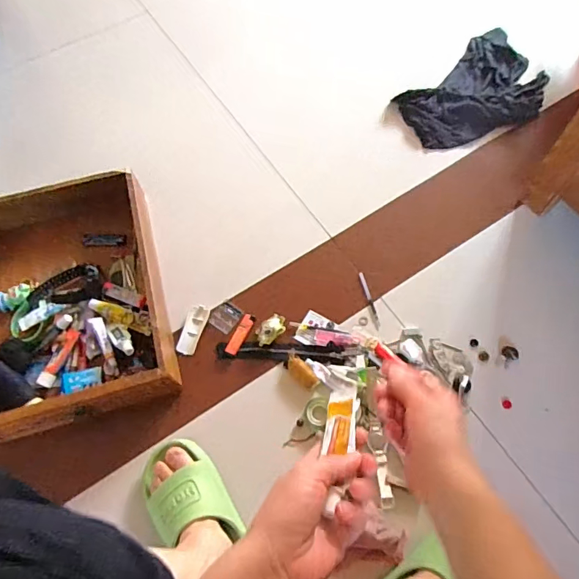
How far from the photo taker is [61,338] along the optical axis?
0.761m

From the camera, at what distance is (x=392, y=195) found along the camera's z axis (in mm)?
896

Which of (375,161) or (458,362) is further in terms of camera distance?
(375,161)

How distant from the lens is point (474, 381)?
2.413ft

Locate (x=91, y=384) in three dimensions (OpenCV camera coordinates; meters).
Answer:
(-0.313, 0.150, 0.731)

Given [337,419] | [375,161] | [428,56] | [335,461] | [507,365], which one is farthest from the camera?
[428,56]

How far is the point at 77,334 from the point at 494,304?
2.342 ft

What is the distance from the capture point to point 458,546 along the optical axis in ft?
1.073

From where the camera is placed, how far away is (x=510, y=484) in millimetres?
678

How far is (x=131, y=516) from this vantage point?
66.9cm

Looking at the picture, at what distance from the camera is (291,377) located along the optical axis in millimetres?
749

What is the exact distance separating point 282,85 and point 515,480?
954 millimetres

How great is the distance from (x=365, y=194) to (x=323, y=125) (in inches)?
8.08

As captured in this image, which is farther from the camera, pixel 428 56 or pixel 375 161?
pixel 428 56

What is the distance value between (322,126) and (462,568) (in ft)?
2.934

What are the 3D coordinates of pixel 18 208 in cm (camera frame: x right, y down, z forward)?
(-49.7, -14.8, 85.3)

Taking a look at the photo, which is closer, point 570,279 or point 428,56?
point 570,279

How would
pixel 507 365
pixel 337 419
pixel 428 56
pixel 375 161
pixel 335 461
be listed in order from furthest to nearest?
pixel 428 56 > pixel 375 161 > pixel 507 365 > pixel 337 419 > pixel 335 461

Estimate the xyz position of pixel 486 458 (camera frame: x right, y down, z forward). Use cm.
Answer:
(30.8, 26.3, 69.7)

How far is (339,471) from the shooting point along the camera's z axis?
361 mm

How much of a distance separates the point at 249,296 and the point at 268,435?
24.3 cm

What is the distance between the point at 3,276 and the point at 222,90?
602mm

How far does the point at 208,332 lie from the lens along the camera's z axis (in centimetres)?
79.5
